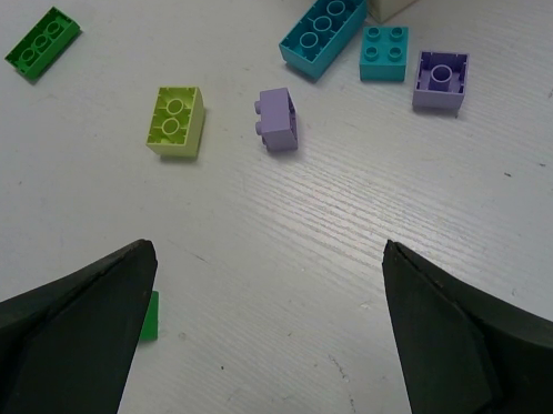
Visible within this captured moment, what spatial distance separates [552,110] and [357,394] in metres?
0.222

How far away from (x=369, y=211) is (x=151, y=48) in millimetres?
229

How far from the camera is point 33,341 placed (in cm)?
7.9

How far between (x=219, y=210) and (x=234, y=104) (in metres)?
0.084

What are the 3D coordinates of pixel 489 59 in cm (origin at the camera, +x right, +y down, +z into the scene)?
(14.9, -10.4, 29.9)

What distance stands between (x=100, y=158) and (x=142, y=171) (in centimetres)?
4.1

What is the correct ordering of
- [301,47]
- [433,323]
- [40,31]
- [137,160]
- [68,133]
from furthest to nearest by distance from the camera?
[40,31] → [68,133] → [137,160] → [301,47] → [433,323]

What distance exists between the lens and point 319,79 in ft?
1.058

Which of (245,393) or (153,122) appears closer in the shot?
(245,393)

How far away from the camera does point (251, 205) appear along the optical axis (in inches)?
12.02

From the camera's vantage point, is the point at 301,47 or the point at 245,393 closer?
the point at 245,393

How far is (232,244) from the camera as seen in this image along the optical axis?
0.300 m

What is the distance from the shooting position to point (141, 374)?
0.288 metres

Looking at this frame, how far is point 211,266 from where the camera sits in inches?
11.77

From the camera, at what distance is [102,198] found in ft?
1.093

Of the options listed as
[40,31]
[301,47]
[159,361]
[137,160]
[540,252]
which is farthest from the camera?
[40,31]

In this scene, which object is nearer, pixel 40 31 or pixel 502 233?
pixel 502 233

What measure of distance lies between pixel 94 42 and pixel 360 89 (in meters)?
0.237

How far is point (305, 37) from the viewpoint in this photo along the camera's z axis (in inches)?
12.23

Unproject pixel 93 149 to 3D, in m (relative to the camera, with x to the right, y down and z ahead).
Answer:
(-0.145, -0.046, 0.348)

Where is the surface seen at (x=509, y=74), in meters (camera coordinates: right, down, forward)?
(0.160, -0.091, 0.292)

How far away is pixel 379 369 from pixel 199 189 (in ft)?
0.562

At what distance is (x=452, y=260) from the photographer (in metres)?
0.266
